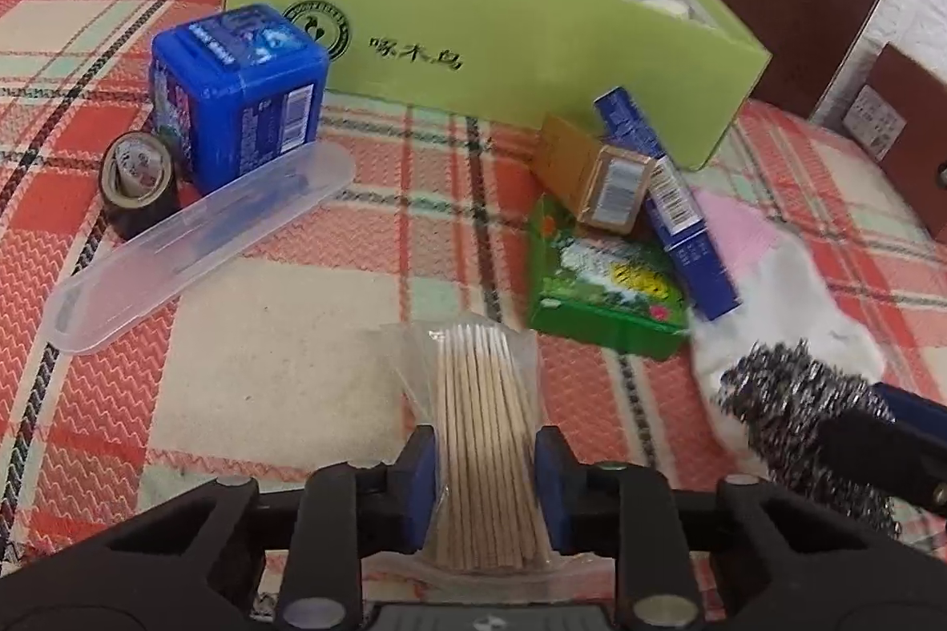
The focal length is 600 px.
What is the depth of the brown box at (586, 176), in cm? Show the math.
Real size ≈ 3.1 cm
Endpoints: (570, 213), (603, 141)
Apparent size = sqrt((603 - 570)^2 + (213 - 141)^2) = 79 px
Distance = focal length * real size / apparent size = 600 * 3.1 / 79 = 23.5 cm
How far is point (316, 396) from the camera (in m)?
0.175
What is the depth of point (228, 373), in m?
0.171
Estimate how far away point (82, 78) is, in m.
0.235
